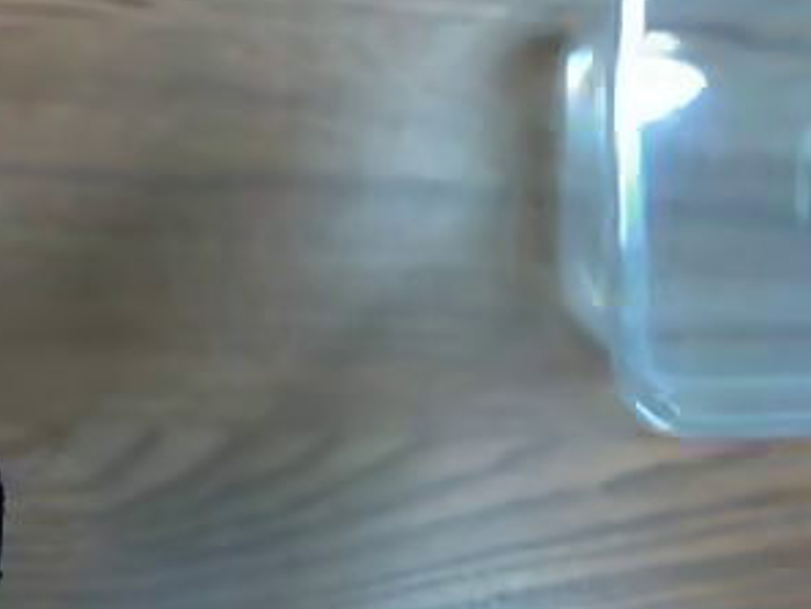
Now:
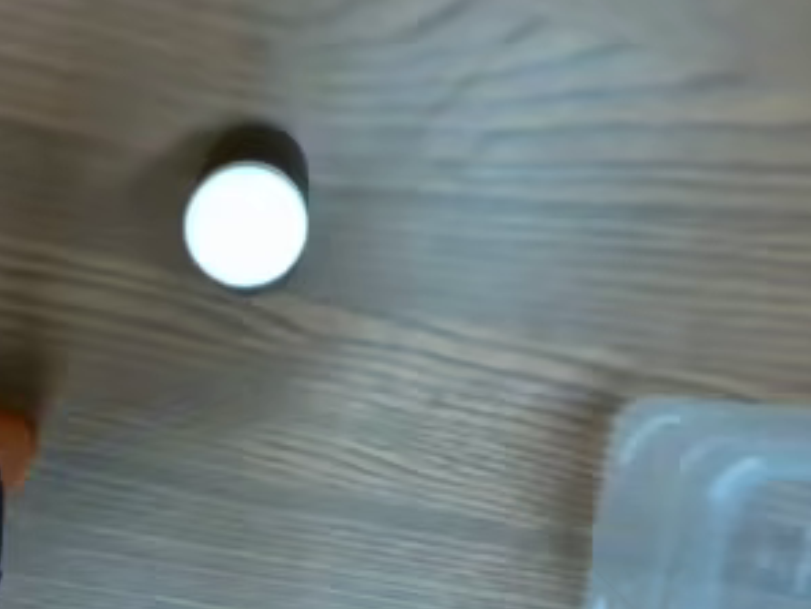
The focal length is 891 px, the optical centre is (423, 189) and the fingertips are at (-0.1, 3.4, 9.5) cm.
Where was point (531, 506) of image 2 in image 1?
[489, 163]
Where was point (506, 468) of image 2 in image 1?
[455, 123]
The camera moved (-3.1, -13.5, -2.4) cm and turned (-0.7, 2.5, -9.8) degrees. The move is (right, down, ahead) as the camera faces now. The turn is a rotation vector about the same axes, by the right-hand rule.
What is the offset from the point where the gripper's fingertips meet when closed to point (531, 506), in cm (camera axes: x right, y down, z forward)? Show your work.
In image 1: (489, 163)
Lens distortion: small
Without the rotation = (489, 163) rotated by (0.7, -2.5, 9.8) degrees = (455, 161)
Parallax in y = 161 - 506 = -345 px
Pixels from centre = 161 - 189 = -28 px
Depth = (focal length · move down - pixels from centre · move ahead) / parallax = (891 · (-13.5) - (-28) · (-2.4)) / (-345) = (-12028.5 - 67.2) / (-345) = -12095.7 / (-345) = 35.1 cm
Right of the camera = (x - centre x) · depth / focal length = (531 - 423) · 35.1 / 891 = 4.3 cm
Down from the camera = (y - centre y) · depth / focal length = (506 - 189) · 35.1 / 891 = 12.5 cm
Offset = (right, down, depth) - fingertips = (4.3, 12.5, 35.1) - (-0.1, 3.4, 9.5) = (4.4, 9.1, 25.6) cm
Between the fingers? no
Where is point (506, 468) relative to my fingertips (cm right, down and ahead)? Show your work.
In image 1: (455, 123)
Lens distortion: small
Without the rotation = (455, 123) rotated by (0.7, -2.5, 9.8) degrees = (428, 115)
Parallax in y = 115 - 468 = -353 px
Pixels from centre = 115 - 189 = -74 px
Depth = (focal length · move down - pixels from centre · move ahead) / parallax = (891 · (-13.5) - (-74) · (-2.4)) / (-353) = (-12028.5 - 177.6) / (-353) = -12206.1 / (-353) = 34.6 cm
Right of the camera = (x - centre x) · depth / focal length = (506 - 423) · 34.6 / 891 = 3.2 cm
Down from the camera = (y - centre y) · depth / focal length = (468 - 189) · 34.6 / 891 = 10.8 cm
Offset = (right, down, depth) - fingertips = (3.2, 10.8, 34.6) - (-0.1, 3.4, 9.5) = (3.3, 7.4, 25.1) cm
Between the fingers? no
